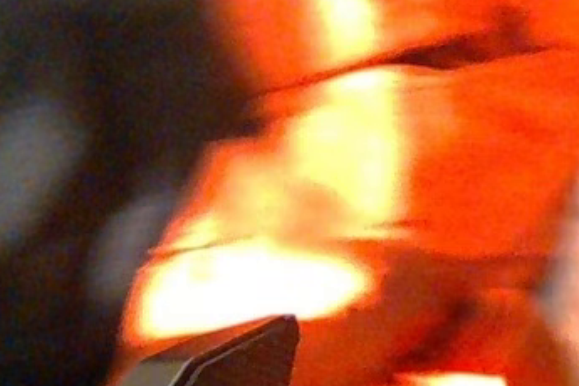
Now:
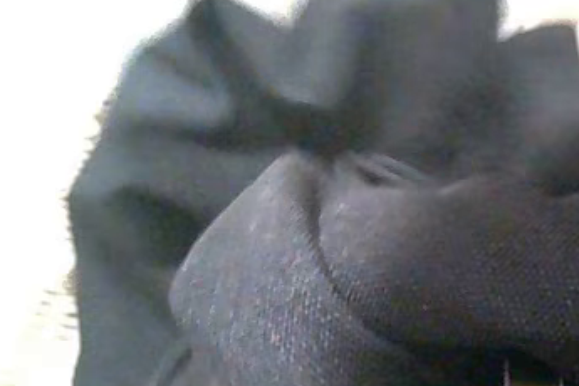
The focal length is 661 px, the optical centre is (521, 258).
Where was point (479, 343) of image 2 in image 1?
moved
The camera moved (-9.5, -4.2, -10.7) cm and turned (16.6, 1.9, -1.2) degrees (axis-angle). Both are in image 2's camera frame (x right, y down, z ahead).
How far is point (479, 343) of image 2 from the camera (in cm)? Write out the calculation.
Match in image 1: it moved, so can't triangulate
Depth ≈ 9.1 cm
